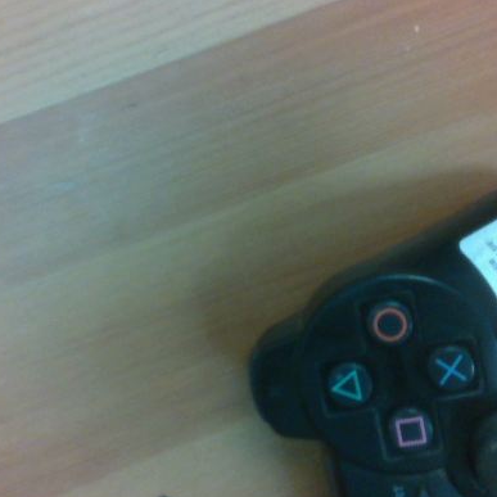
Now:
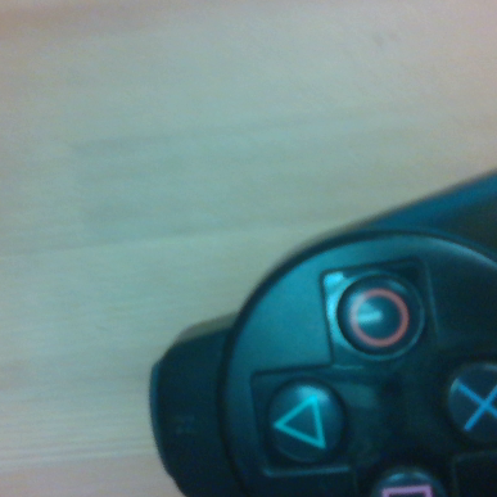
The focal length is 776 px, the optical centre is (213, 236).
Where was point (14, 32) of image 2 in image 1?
out of view
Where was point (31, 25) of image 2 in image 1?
out of view
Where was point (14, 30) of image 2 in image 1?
out of view
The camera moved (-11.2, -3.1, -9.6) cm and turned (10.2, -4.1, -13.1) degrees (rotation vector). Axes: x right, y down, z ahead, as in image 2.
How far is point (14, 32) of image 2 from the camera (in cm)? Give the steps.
In image 1: out of view, so can't triangulate
Depth by eye ≈ 26.2 cm
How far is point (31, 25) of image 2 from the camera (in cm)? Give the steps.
In image 1: out of view, so can't triangulate
Depth by eye ≈ 26.2 cm
